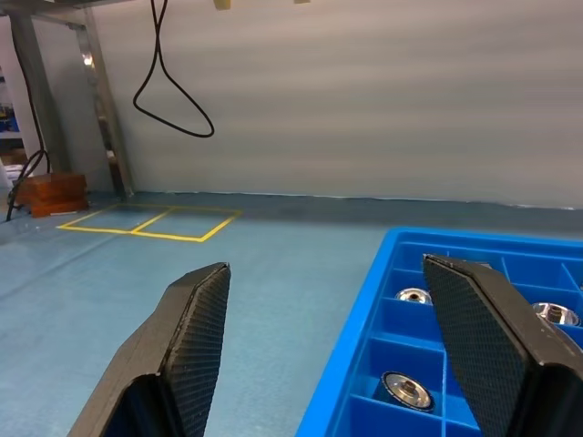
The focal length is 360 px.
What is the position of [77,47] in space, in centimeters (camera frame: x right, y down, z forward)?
(-43.9, -35.6, 72.7)

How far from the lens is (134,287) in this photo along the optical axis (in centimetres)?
40.7

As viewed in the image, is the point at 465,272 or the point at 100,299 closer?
the point at 465,272

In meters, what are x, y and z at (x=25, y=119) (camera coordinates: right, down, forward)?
(-0.597, -0.228, 0.796)

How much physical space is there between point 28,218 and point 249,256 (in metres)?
0.480

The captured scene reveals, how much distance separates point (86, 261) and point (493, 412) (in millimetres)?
514

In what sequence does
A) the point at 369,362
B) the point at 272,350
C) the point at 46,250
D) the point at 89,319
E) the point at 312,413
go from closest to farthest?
1. the point at 312,413
2. the point at 369,362
3. the point at 272,350
4. the point at 89,319
5. the point at 46,250

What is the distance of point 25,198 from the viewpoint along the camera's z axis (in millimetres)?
712

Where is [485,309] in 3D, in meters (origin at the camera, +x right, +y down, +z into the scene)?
(0.039, 0.018, 0.073)

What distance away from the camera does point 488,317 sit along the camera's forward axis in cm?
7.2

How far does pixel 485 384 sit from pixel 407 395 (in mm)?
160

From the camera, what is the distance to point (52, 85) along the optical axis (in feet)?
2.548

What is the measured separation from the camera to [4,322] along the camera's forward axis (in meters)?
0.355

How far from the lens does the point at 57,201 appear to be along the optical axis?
27.77 inches

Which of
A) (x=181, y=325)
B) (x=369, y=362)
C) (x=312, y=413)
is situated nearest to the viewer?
(x=181, y=325)

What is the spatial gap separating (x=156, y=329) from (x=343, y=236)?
0.462m

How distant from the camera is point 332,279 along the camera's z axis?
40.2 centimetres

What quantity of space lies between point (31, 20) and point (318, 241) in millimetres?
754

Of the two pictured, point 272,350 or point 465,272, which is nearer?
point 465,272

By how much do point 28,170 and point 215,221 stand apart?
52.6cm

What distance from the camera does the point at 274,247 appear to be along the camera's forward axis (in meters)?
0.495

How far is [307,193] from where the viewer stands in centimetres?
71.8

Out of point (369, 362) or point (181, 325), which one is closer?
point (181, 325)
